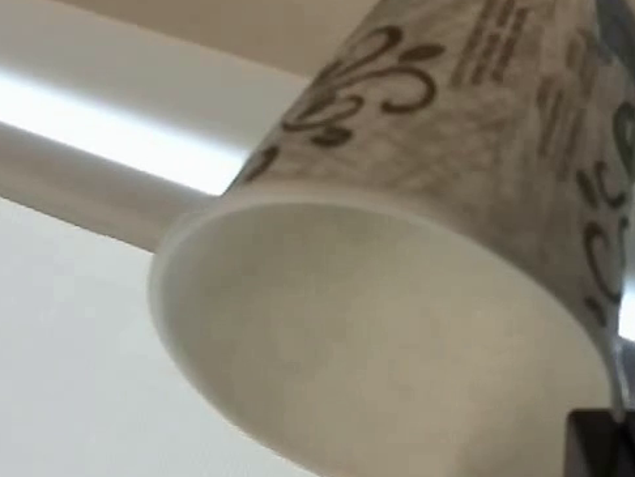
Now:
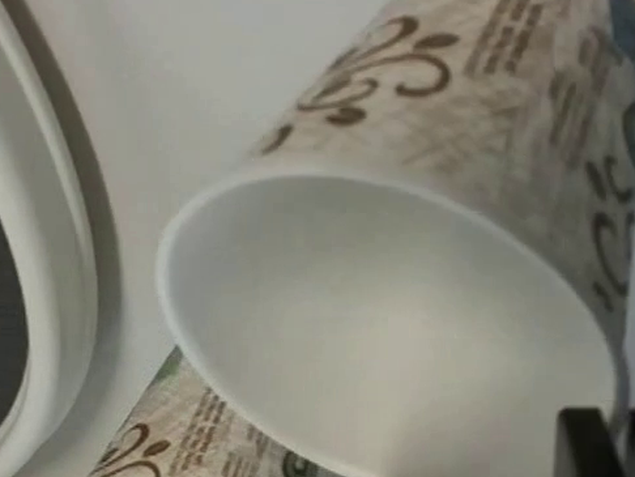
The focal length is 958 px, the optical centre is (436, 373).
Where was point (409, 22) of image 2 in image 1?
moved
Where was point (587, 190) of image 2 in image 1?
moved
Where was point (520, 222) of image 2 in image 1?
moved
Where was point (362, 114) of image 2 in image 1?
moved
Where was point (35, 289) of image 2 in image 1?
out of view
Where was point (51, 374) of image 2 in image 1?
out of view
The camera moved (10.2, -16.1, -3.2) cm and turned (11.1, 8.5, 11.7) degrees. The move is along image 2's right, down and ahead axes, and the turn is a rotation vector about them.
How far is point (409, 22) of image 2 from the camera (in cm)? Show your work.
Match in image 1: it moved, so can't triangulate
Depth by eye ≈ 18.0 cm
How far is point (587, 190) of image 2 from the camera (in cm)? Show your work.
Match in image 1: it moved, so can't triangulate
Depth by eye ≈ 16.4 cm
